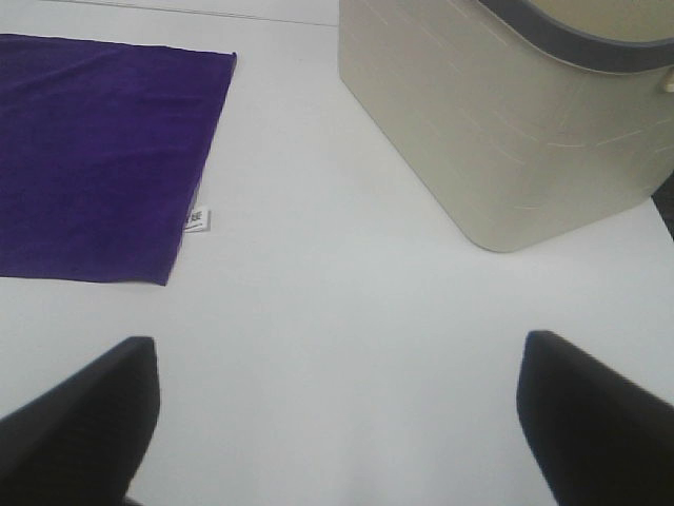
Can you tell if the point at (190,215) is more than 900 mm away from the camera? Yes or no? no
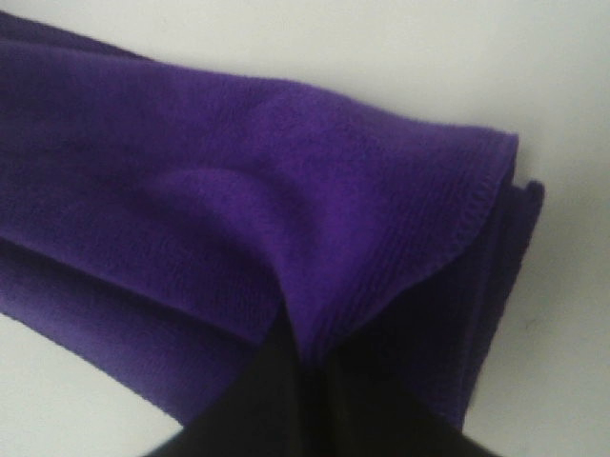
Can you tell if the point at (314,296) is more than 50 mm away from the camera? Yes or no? yes
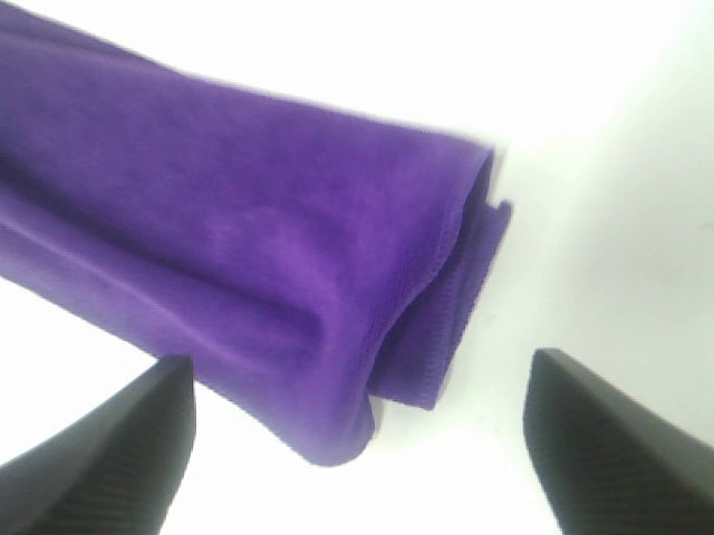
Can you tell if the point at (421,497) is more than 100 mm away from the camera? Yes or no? yes
